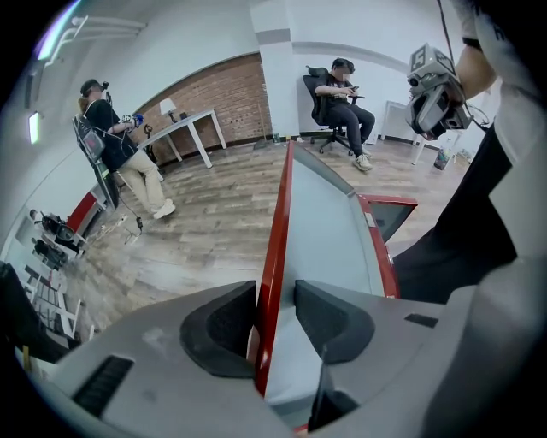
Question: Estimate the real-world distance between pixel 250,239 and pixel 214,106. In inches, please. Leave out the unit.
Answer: 90.2

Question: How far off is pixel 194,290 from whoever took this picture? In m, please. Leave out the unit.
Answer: 0.674

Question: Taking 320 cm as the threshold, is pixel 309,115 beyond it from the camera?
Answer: Nope

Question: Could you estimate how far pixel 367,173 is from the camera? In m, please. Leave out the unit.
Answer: 1.186

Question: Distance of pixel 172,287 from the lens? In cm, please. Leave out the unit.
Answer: 68.6

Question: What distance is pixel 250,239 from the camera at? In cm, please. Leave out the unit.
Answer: 86.9

